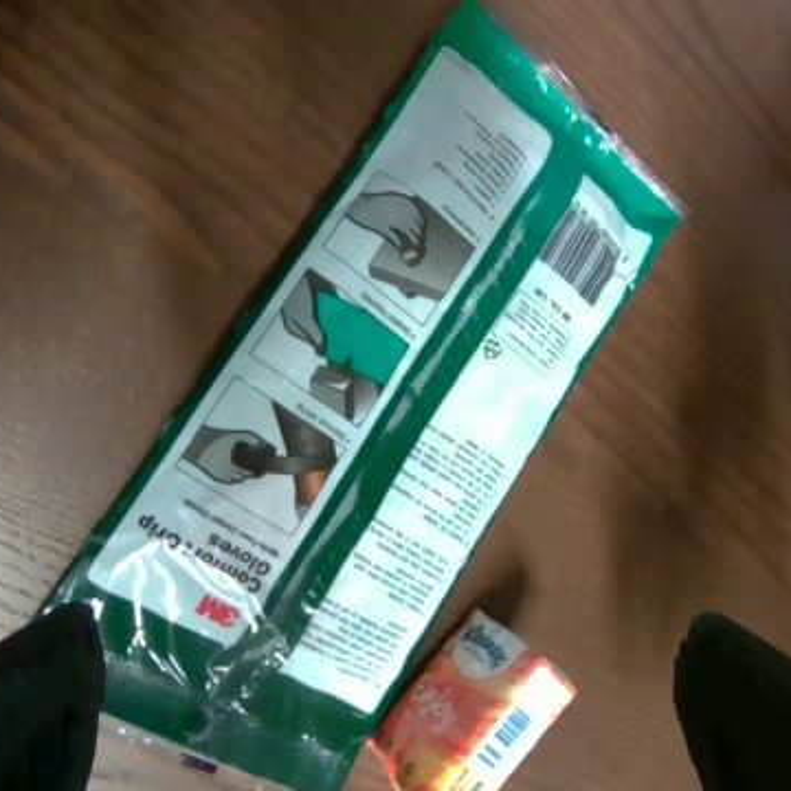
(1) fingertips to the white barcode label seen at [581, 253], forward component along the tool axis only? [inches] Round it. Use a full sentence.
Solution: Moving straight along its axis, the tool tip reaches the level of the white barcode label seen at [581, 253] after 9 in.
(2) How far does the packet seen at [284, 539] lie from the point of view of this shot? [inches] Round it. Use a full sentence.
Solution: The distance from the camera to the packet seen at [284, 539] is 10 in.
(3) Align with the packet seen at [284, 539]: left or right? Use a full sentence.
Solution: Aligning the TCP with the packet seen at [284, 539] requires a shift to the left.
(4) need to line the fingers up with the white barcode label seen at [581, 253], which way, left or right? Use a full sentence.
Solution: Relative to my fingers, the white barcode label seen at [581, 253] is on my right.
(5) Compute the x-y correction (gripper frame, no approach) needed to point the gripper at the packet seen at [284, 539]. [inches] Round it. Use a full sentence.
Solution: The in-plane displacement from the gripper axis to the packet seen at [284, 539] amounts to 2 in left and 4 in down.
